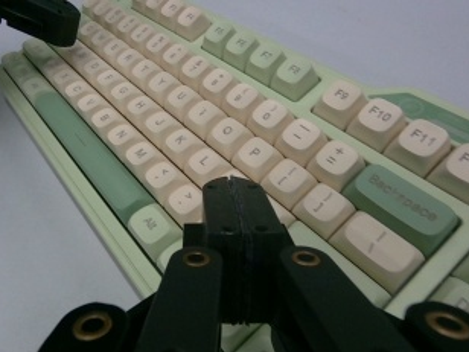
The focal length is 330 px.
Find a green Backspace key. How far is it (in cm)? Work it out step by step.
Location: (404, 208)
Edges: (387, 226), (414, 188)
Span in pixels = √((414 − 387)² + (226 − 188)²) = 47 px
True span ≈ 1.7 cm
Depth = focal length × true span / span in pixels = 330 × 1.7 / 47 = 11.9 cm
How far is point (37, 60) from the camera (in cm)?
23.5
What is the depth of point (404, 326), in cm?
5.3
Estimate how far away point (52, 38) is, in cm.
20.3
